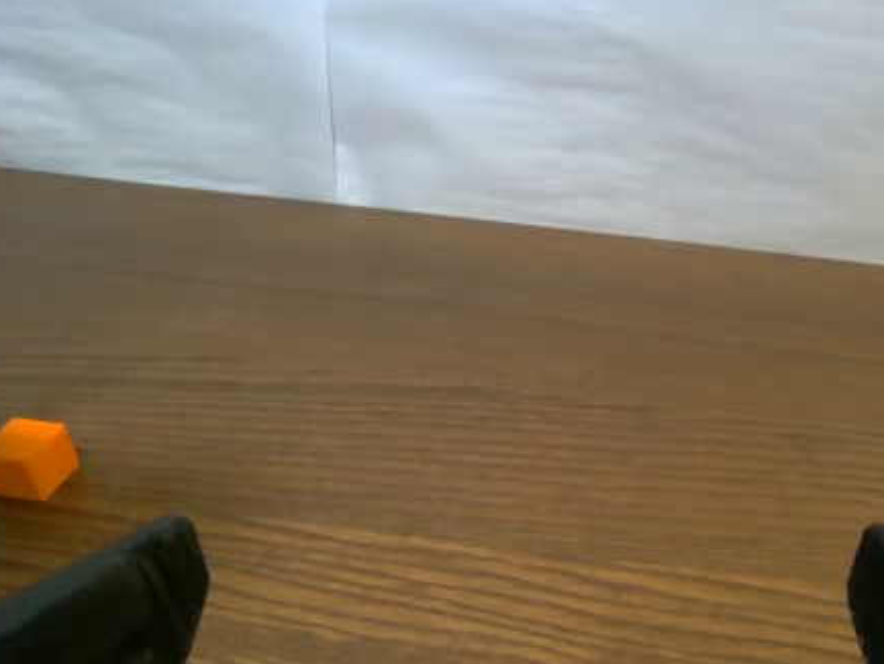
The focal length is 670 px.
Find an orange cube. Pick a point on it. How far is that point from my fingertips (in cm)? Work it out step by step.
Where the fingertips would meet: pixel (527, 557), depth ≈ 9.9 cm
Orange cube: pixel (25, 462), depth ≈ 30.2 cm
Ahead = object depth - fingertip depth = 30.2 - 9.9 = 20.3 cm
Right of the fingertips ≈ -22.8 cm
Down from the fingertips ≈ 2.0 cm
Total distance = √(ahead² + right² + down²) = √(20.3² + (-22.8)² + 2.0²) = 30.6 cm
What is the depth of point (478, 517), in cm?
32.7
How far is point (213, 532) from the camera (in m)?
0.307
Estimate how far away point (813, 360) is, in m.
0.474
